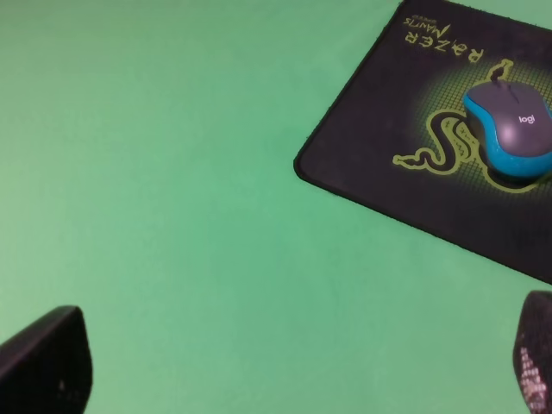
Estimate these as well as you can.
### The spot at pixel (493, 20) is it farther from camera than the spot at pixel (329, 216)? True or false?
True

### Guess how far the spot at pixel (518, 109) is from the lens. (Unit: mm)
396mm

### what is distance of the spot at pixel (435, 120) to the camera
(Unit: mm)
445mm

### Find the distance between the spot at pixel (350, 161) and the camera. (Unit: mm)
431mm

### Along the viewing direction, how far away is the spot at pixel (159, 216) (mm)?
420mm

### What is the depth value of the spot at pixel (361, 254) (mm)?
389mm

